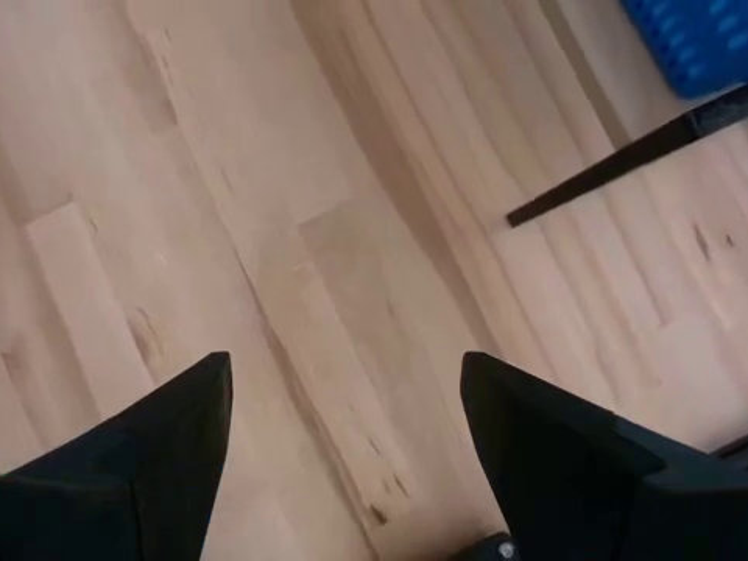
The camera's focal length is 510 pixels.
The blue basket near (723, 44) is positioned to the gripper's right.
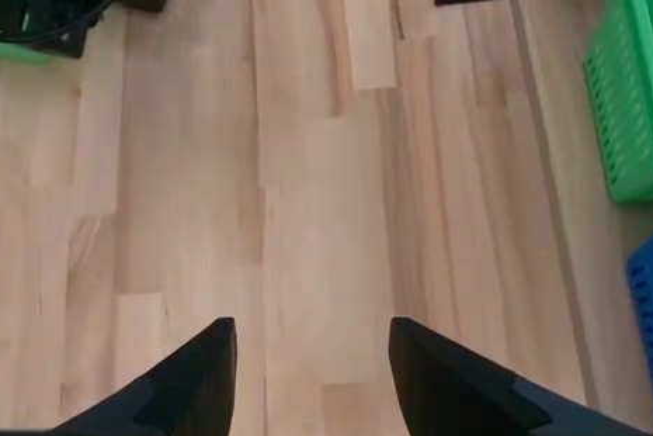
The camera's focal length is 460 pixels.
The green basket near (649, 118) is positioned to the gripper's right.
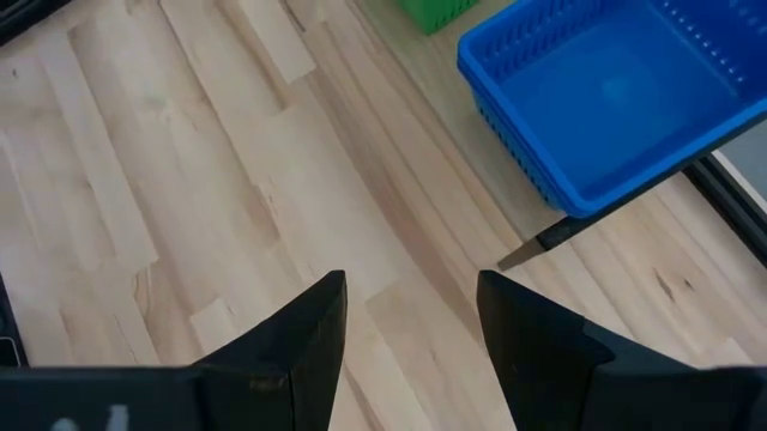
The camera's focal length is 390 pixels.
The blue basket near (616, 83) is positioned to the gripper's right.
